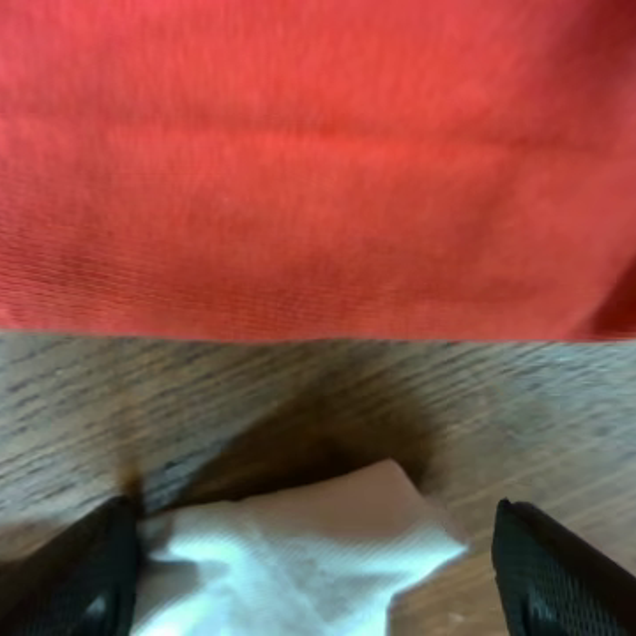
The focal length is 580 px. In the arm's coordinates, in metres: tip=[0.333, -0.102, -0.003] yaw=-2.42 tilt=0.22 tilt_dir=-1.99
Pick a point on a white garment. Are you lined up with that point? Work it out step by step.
White garment: pixel (292, 562)
Going straight down, the gripper lands at: (327, 526)
Offset right in the image ≈ -0.006 m
Offset up in the image ≈ -0.005 m
Image right, in the arm's axes = (cos(yaw), sin(yaw)) = (cos(-2.42), sin(-2.42)) = (-0.751, -0.661)
Image up, in the arm's axes = (-sin(yaw), cos(yaw)) = (0.661, -0.751)
Move = offset right · image right + offset up · image up = -0.006 · (-0.751, -0.661) + (-0.005) · (0.661, -0.751) = (0.001, 0.008) m
New position = tip + move = (0.333, -0.102) + (0.001, 0.008) = (0.334, -0.094) m
Distance to move = √(0.001² + 0.008²) = 0.008 m
Lined up (within 0.02 m)? 0.008 < 0.02, so yes
